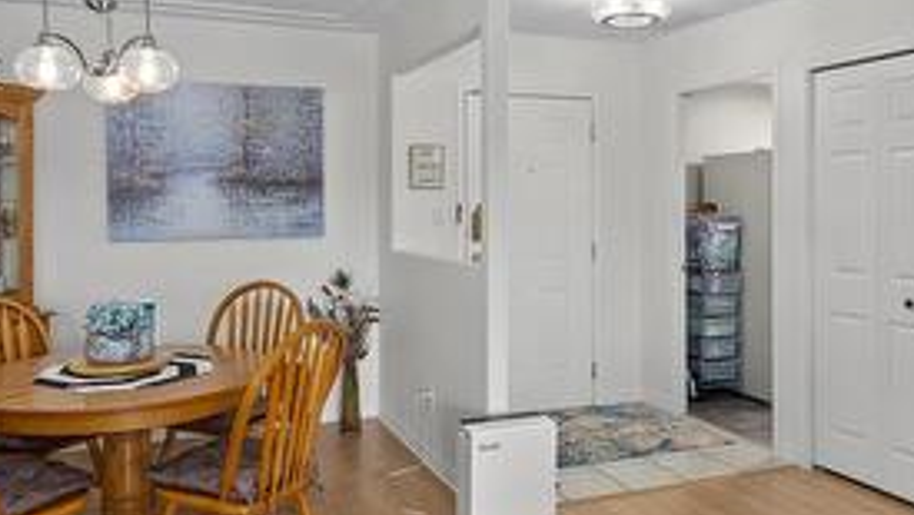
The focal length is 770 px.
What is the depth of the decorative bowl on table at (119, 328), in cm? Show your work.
Edges: (83, 332), (157, 332)
Real size ~ 25.4 cm
Apparent size = 157 - 83 = 74 px
Depth = focal length * real size / apparent size = 770 * 25.4 / 74 = 264.3 cm
